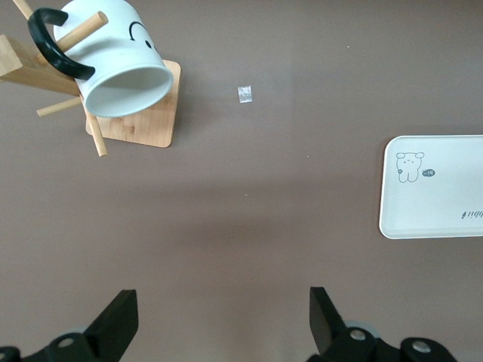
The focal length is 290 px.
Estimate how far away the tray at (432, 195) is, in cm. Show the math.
Physical size ~ 21.6 cm
Opposite edges: (431, 136), (431, 237)
Size in pixels = 237 - 136 = 101 px
Distance = focal length * physical size / size in pixels = 290 * 21.6 / 101 = 62.0 cm
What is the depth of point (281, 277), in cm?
63.1
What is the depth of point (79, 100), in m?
0.410
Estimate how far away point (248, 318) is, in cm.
64.6
